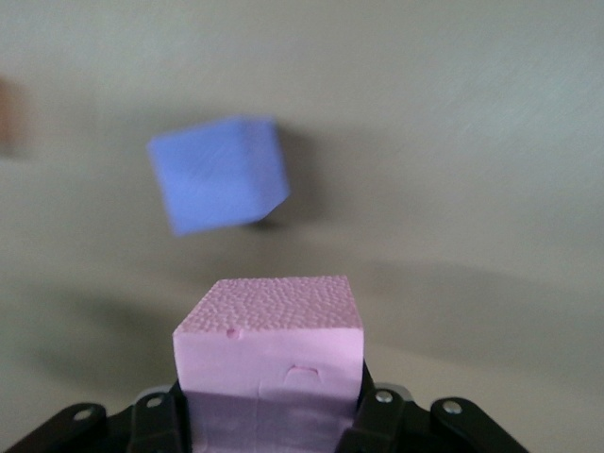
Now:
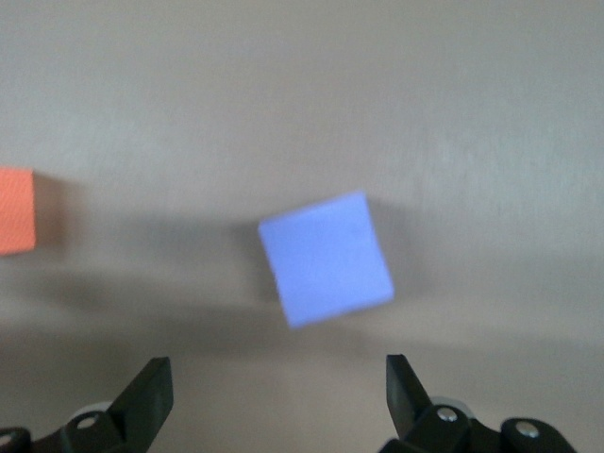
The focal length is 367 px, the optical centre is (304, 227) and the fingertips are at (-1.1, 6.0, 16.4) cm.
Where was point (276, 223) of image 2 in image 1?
[169, 139]
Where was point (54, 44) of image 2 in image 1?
out of view
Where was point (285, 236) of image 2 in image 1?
[176, 152]
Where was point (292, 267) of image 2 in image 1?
[178, 181]
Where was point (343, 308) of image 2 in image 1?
[220, 223]
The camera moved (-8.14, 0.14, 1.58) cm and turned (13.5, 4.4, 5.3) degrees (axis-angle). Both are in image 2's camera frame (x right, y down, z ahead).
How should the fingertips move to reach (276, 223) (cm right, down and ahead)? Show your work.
In image 1: (169, 139)
Lens distortion: small
Without the rotation = (169, 139) rotated by (-13.5, -4.4, -5.3) degrees = (136, 240)
Shift in x = 136 - 276 = -140 px
Pixels from centre = 136 - 304 = -168 px
Depth = (focal length * move right - pixels from centre * move ahead) / shift = (367 * (-8.14) - (-168) * 1.58) / (-140) = (-2987.38 - (-265.44)) / (-140) = -2721.94 / (-140) = 19.4 cm
Right of the camera = (x - centre x) * depth / focal length = (276 - 304) * 19.4 / 367 = -1.5 cm
Down from the camera = (y - centre y) * depth / focal length = (223 - 227) * 19.4 / 367 = -0.2 cm
From the fingertips = (right, down, depth) - fingertips = (-1.5, -0.2, 19.4) - (-1.1, 6.0, 16.4) = (-0.4, -6.2, 3.0) cm
Is that point where the fingertips would close? no
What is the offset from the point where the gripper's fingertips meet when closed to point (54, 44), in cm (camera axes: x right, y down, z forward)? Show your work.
In image 1: out of view, so can't triangulate
Estimated depth ≈ 25.4 cm
Right of the camera ≈ -17.6 cm
Down from the camera ≈ -12.9 cm
From the fingertips = (right, down, depth) - fingertips = (-17.6, -12.9, 25.4) - (-1.1, 6.0, 16.4) = (-16.5, -18.9, 9.0) cm
Is that point where the fingertips would close? no
